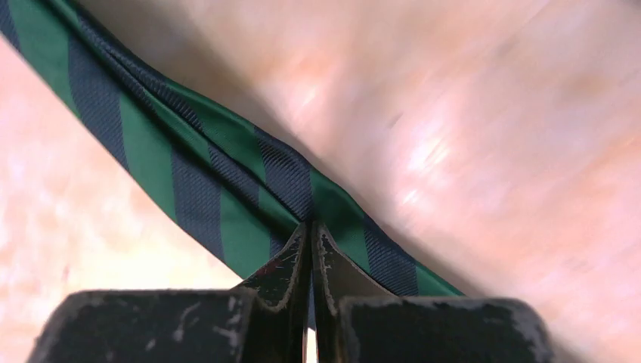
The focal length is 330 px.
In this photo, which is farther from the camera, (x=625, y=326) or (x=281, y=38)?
(x=625, y=326)

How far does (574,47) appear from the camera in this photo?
4.34 inches

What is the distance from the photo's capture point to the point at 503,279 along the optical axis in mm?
146

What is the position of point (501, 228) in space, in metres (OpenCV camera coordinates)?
(0.076, 0.019, 0.137)

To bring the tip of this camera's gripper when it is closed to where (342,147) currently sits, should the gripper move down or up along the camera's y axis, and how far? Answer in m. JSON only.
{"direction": "up", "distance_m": 0.035}

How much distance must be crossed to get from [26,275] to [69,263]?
33mm

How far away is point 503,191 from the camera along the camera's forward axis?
132mm

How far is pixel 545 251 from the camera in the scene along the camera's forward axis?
0.455 feet

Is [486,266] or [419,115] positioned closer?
[419,115]

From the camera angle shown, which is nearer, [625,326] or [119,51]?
[119,51]

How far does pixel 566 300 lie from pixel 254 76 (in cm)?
16.8

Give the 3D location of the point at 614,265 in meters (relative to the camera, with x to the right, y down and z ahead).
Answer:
(0.125, 0.035, 0.137)

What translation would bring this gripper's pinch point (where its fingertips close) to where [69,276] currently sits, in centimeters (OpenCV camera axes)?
(-13.6, 3.1, 3.1)

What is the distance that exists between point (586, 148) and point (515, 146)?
26mm

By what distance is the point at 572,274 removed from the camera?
0.463 feet

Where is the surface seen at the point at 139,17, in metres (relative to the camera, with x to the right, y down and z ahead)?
(-0.070, -0.064, 0.125)

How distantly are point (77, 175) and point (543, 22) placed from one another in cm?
20.3

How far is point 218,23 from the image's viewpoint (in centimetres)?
12.2

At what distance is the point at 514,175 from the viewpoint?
12.9 centimetres

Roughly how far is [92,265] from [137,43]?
12.1 cm

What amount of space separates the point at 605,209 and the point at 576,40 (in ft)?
0.22

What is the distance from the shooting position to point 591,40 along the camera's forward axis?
0.357ft

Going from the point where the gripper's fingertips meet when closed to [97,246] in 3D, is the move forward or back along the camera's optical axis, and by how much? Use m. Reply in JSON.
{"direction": "forward", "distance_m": 0.020}

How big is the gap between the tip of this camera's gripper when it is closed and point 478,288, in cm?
8.2

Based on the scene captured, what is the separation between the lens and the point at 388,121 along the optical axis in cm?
12.7
